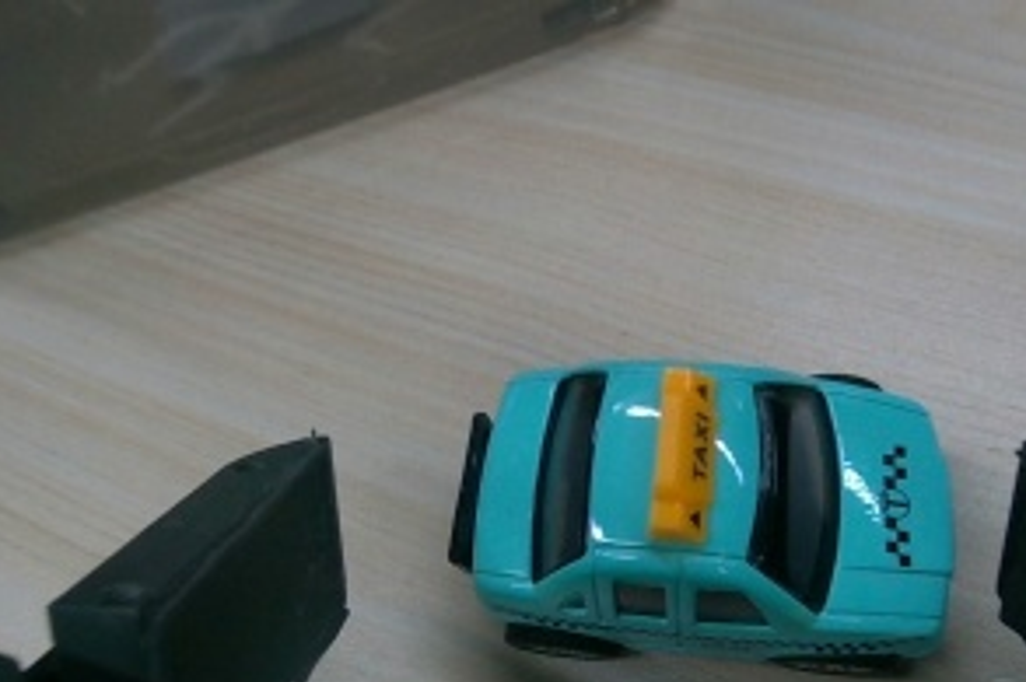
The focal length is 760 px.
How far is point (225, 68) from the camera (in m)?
0.175
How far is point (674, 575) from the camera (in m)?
0.085
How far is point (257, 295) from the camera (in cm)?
14.8
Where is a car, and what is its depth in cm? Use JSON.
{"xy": [702, 515], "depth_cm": 8.3}
